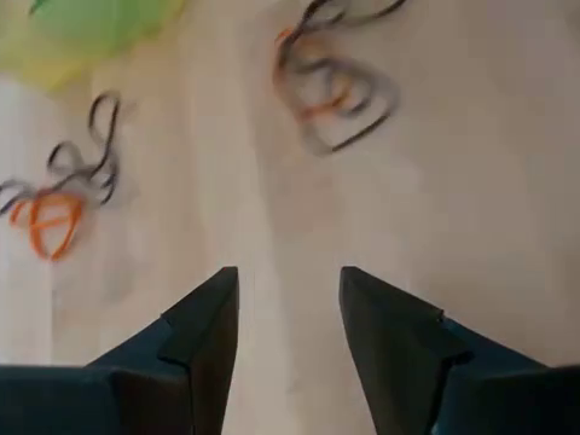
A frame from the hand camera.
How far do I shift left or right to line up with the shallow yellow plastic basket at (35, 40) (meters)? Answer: Left: 0.185 m
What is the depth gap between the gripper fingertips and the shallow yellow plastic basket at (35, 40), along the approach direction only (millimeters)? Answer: ~235 mm
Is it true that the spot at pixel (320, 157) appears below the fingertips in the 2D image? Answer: No
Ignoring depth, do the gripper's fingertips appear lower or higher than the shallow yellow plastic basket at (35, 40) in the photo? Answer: Lower
